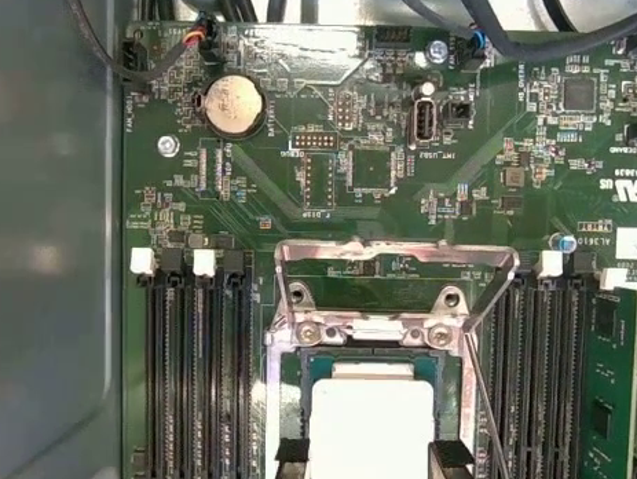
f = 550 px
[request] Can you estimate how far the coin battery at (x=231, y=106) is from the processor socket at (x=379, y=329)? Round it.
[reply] 9 cm
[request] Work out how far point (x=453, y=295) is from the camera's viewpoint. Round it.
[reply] 20 cm
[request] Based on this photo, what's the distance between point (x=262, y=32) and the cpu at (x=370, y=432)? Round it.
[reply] 15 cm
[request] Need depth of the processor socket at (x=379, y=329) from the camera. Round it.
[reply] 19 cm
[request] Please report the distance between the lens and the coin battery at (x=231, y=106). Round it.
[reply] 19 cm
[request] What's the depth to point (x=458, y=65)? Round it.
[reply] 20 cm
